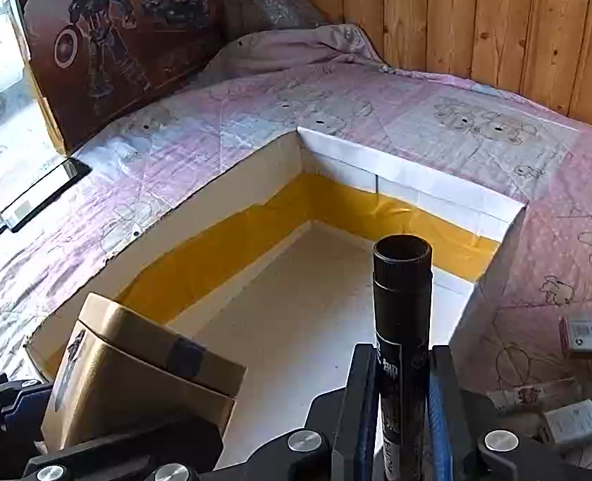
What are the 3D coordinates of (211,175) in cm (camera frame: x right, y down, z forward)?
(-11.9, -8.8, 58.8)

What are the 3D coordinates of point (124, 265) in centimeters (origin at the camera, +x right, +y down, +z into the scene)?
(-13.2, 1.8, 31.2)

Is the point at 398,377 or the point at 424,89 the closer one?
the point at 398,377

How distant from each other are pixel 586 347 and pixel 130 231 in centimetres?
51.4

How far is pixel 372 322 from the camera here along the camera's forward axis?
1.211 ft

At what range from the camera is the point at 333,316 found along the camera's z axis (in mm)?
384

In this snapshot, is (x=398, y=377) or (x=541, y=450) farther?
(x=398, y=377)

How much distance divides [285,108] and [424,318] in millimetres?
646

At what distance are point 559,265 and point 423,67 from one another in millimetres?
499

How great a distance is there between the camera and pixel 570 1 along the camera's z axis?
1.563 feet

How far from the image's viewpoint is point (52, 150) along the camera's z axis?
2.530 ft

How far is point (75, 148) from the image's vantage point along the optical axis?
0.74 meters

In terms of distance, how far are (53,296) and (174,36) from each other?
0.60m

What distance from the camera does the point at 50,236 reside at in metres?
0.56

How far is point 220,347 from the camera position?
382mm

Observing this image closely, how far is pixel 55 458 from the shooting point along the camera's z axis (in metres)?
0.08

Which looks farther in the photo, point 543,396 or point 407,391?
point 543,396

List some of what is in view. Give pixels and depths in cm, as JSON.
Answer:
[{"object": "phone", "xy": [45, 194], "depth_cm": 64.6}, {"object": "grey case", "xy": [574, 420], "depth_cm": 24.7}, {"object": "tin", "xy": [140, 381], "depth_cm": 10.5}, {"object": "black marker", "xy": [401, 332], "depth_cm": 10.6}]
